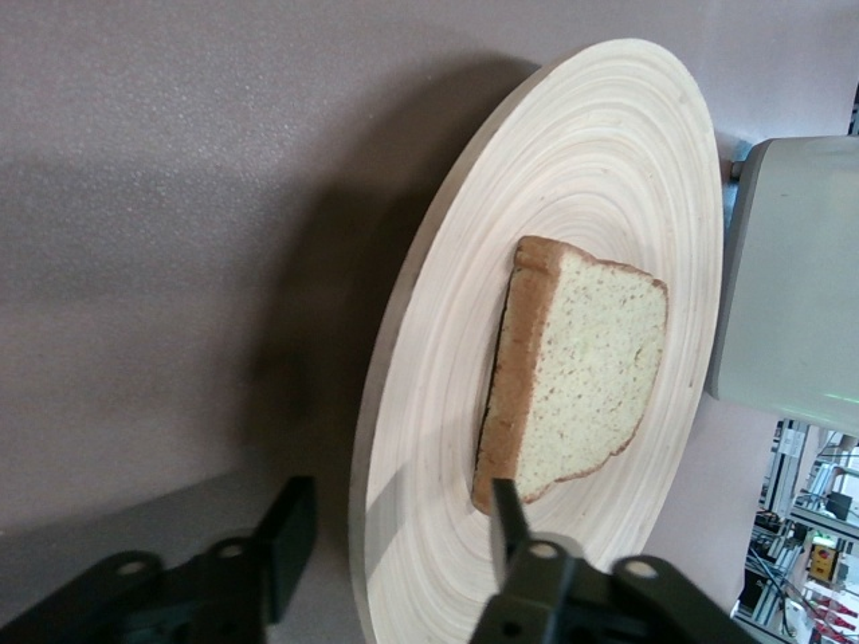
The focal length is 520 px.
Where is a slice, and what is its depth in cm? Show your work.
Position in the image: (583, 328)
Edge pixels: (554, 482), (597, 259)
Size in pixels = √((597 − 554)² + (482 − 259)²) = 227 px
Actual size ≈ 10.5 cm
Depth = focal length × actual size ÷ size in pixels = 520 × 10.5 ÷ 227 = 24.1 cm
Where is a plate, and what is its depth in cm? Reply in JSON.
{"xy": [595, 157], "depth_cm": 22.5}
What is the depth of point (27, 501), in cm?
11.3
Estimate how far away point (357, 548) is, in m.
0.146
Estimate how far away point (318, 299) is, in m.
0.160
